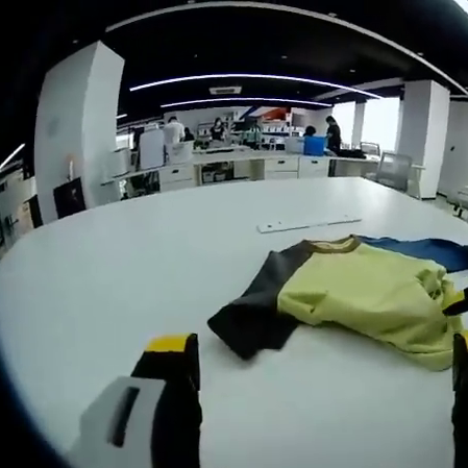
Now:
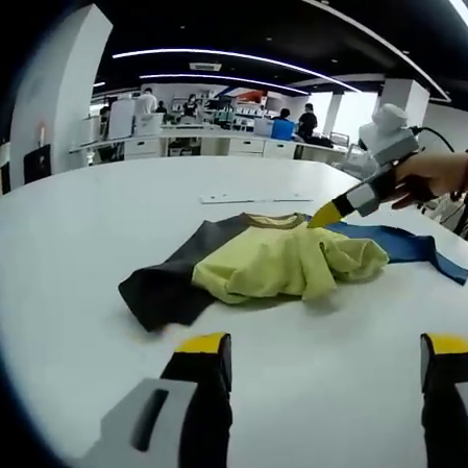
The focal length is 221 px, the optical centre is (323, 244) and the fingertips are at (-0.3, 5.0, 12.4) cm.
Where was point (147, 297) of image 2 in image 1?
[238, 329]
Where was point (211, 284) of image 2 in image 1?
[296, 310]
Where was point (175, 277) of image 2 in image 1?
[261, 309]
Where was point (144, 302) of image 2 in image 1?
[236, 334]
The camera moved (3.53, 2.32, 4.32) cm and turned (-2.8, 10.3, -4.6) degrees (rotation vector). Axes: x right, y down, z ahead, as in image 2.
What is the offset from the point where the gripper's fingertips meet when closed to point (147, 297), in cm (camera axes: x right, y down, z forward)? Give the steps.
Same point in image 1: (238, 329)
Lens distortion: too large to triangulate
Depth ≈ 16.6 cm
Right of the camera ≈ -17.9 cm
Down from the camera ≈ 5.4 cm
From the fingertips = (right, down, depth) - fingertips = (-17.9, 5.4, 16.6) - (-0.3, 5.0, 12.4) = (-17.6, 0.4, 4.2) cm
Between the fingers? no
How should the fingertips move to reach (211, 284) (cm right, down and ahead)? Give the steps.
Same point in image 1: (296, 310)
Lens distortion: too large to triangulate
Depth ≈ 21.9 cm
Right of the camera ≈ -12.5 cm
Down from the camera ≈ 4.3 cm
From the fingertips = (right, down, depth) - fingertips = (-12.5, 4.3, 21.9) - (-0.3, 5.0, 12.4) = (-12.2, -0.7, 9.5) cm
Between the fingers? no
